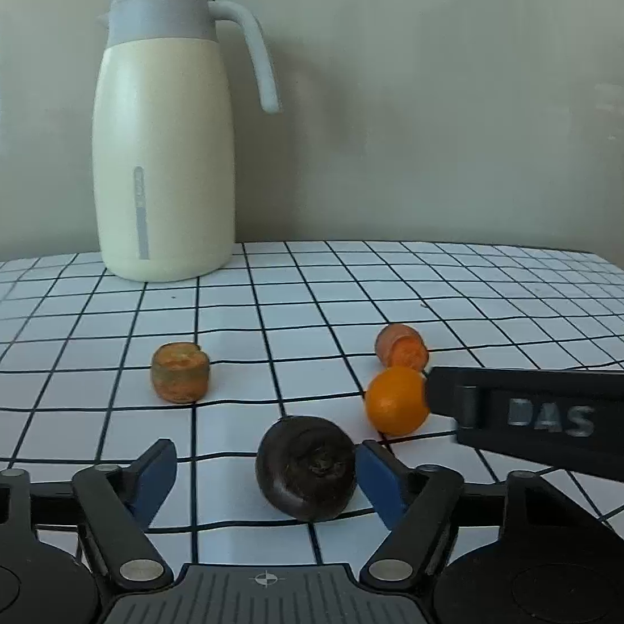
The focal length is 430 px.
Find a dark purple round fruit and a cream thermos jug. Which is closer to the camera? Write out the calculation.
Dark purple round fruit: pixel (305, 476), depth ≈ 14.8 cm
Cream thermos jug: pixel (165, 141), depth ≈ 30.6 cm
Compare the depths: 14.8 < 30.6
Closer to the camera: dark purple round fruit
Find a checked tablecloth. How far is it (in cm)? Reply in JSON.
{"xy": [523, 306], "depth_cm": 34.3}
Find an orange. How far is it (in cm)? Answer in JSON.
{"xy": [398, 401], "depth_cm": 19.2}
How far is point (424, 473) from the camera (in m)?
0.097
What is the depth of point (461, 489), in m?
0.088
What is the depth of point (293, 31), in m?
0.376
